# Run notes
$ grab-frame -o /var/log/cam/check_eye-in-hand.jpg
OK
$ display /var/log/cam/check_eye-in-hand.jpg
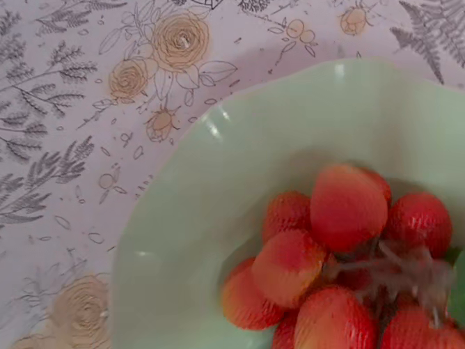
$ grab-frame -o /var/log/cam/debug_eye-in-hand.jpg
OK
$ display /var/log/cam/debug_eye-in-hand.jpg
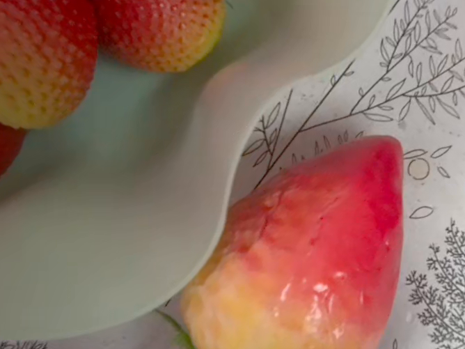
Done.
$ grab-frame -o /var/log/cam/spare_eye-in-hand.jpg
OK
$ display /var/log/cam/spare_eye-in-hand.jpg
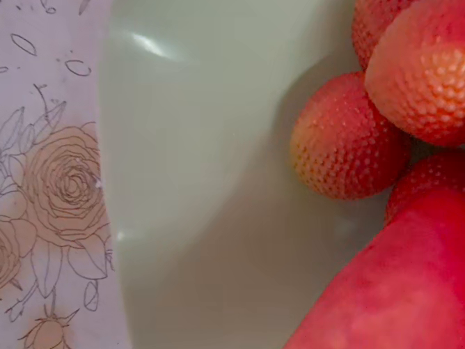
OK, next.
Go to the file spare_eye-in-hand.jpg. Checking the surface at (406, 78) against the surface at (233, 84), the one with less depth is the surface at (406, 78).
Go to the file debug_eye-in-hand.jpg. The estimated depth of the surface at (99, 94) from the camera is 17.3 centimeters.
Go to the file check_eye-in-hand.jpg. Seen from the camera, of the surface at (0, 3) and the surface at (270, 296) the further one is the surface at (0, 3).
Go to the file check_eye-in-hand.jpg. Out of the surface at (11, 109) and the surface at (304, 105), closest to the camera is the surface at (304, 105).
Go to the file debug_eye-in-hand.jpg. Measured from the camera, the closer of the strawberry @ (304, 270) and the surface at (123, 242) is the strawberry @ (304, 270).
